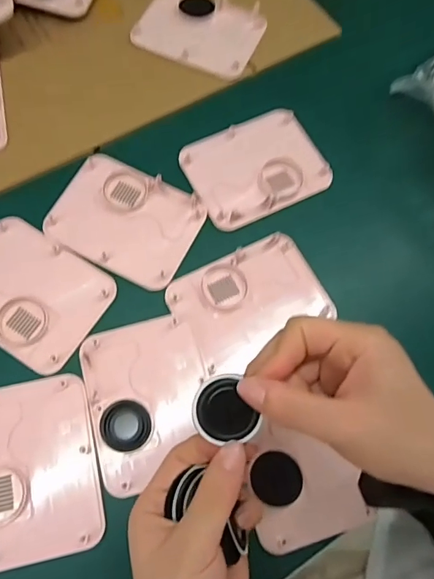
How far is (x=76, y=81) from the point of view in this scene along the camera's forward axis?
449mm

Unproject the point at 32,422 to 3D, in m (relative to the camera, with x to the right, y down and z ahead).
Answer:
(-0.144, 0.104, 0.330)

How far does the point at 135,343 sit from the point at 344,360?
0.183 meters

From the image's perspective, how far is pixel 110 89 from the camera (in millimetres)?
455

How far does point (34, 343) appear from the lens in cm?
34.9

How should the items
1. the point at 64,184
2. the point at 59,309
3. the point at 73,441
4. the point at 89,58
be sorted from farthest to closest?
the point at 89,58, the point at 64,184, the point at 59,309, the point at 73,441

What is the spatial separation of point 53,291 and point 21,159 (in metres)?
0.142

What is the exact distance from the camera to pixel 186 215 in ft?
1.312

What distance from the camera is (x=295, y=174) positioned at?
425 mm

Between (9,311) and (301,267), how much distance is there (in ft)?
0.831

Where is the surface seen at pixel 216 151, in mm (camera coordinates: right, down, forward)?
(-2, -131, 426)

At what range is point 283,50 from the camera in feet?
1.560

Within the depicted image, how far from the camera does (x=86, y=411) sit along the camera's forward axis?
13.19 inches

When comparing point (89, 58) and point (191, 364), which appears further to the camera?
point (89, 58)

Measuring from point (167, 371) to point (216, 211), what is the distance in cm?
15.4

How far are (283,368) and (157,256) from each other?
19.2cm

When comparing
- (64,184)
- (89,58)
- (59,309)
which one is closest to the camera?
(59,309)

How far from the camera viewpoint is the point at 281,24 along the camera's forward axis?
1.575 ft

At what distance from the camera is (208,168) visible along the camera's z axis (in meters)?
0.420

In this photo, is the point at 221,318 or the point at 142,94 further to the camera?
the point at 142,94

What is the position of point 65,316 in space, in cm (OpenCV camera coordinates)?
(-12.8, 2.3, 36.0)

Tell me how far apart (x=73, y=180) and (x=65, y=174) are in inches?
0.41

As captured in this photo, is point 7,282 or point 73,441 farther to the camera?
point 7,282
